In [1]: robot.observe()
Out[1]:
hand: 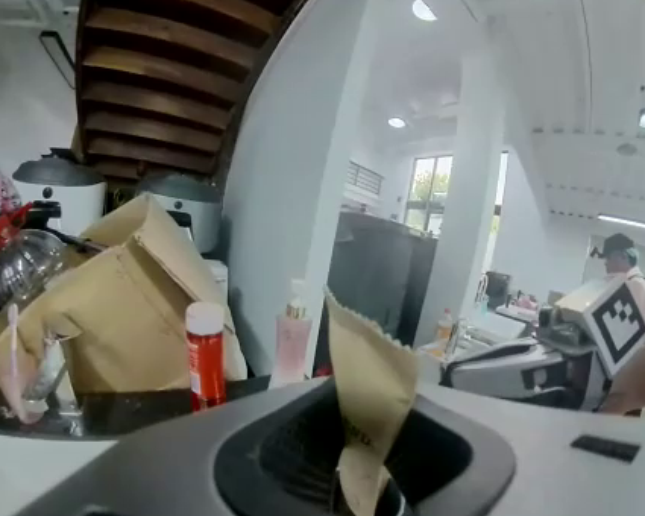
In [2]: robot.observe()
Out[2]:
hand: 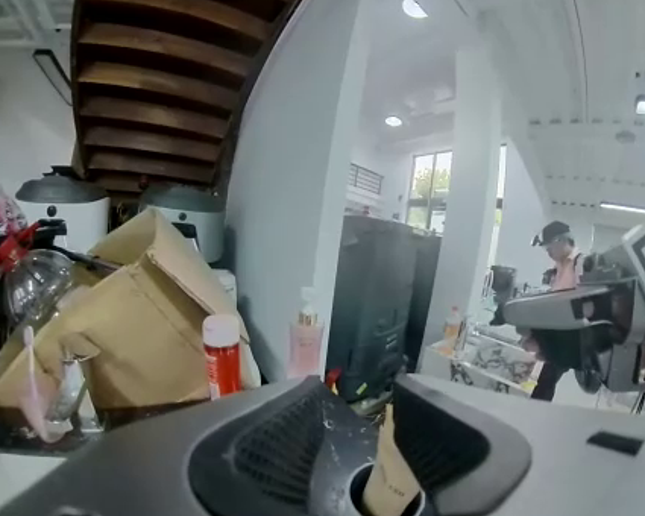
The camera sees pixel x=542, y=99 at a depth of 56.1 inches.
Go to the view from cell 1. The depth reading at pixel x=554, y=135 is 67.4 inches.
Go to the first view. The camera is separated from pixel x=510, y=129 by 78.1 inches.
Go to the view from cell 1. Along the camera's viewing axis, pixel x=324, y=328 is 40.0 inches out.
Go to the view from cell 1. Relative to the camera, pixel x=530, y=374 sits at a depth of 5.1 inches.
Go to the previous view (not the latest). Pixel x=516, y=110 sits 66.4 inches from the camera.
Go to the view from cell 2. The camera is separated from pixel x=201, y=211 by 50.2 inches.
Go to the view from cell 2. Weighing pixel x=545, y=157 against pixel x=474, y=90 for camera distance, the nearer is pixel x=474, y=90.
